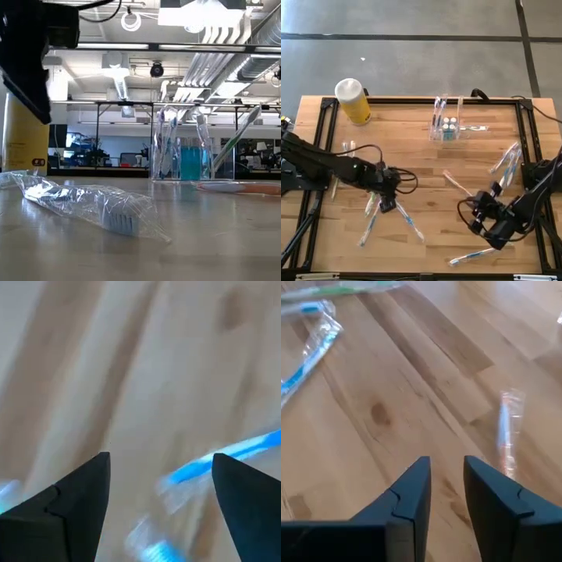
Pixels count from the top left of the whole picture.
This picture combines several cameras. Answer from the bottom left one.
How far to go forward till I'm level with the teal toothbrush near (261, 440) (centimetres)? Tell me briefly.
9.0 centimetres more.
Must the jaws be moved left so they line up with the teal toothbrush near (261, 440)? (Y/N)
N
